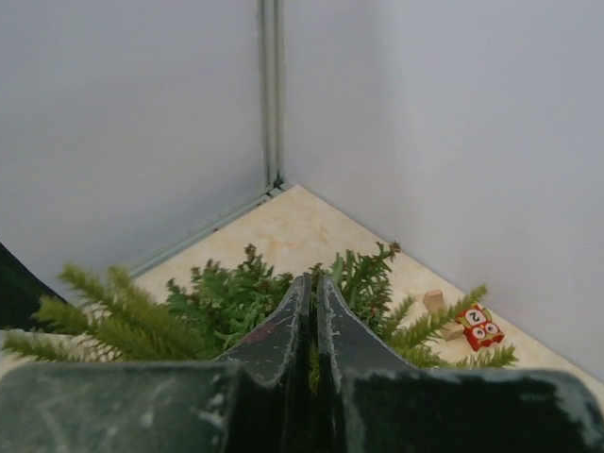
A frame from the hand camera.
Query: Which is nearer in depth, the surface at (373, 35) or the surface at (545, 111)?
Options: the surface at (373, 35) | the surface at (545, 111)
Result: the surface at (545, 111)
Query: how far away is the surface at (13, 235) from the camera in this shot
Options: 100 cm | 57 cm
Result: 57 cm
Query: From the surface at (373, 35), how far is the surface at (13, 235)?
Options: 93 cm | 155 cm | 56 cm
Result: 56 cm
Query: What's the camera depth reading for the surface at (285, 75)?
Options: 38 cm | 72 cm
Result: 72 cm
